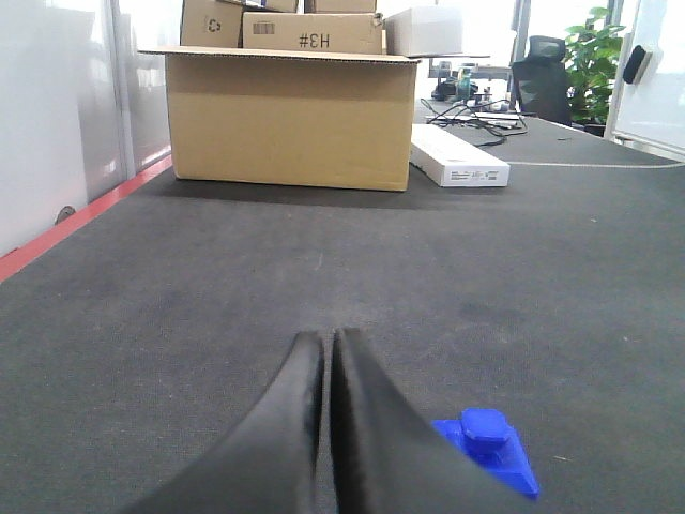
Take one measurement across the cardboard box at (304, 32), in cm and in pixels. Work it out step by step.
True size ≈ 24.1 cm
Edges: (243, 31), (381, 34)
Size in pixels = √((381 − 243)² + (34 − 31)²) = 138 px
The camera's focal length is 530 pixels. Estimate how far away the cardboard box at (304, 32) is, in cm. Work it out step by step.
Distance = focal length × true size ÷ size in pixels = 530 × 24.1 ÷ 138 = 92.6 cm
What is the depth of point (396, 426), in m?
0.08
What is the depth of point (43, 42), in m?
0.75
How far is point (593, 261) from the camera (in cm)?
69.3
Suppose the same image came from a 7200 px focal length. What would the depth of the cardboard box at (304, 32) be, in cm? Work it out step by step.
Distance = focal length × true size ÷ size in pixels = 7200 × 24.1 ÷ 138 = 1257.4 cm
